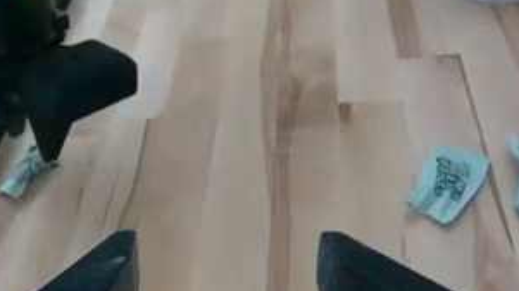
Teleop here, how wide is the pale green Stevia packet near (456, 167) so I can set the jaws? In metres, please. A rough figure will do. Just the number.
0.03
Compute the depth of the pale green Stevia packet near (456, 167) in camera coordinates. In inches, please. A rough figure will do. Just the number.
13
